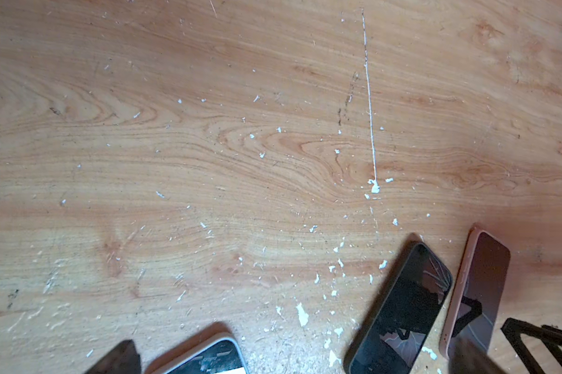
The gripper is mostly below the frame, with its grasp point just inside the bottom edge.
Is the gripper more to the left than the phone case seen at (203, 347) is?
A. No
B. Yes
A. No
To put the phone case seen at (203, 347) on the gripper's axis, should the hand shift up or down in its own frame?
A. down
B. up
A. down
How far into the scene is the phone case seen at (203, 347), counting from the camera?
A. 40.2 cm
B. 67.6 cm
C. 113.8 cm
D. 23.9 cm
D. 23.9 cm
